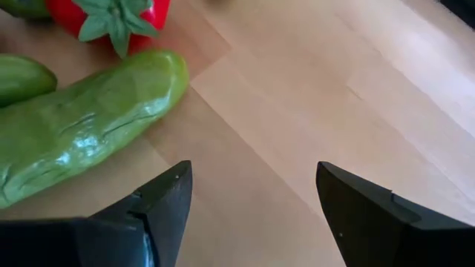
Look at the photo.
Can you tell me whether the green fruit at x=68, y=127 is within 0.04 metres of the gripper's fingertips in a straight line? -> No.
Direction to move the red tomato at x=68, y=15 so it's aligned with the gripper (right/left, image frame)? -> Right.
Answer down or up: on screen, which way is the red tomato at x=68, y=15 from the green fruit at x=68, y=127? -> Up.
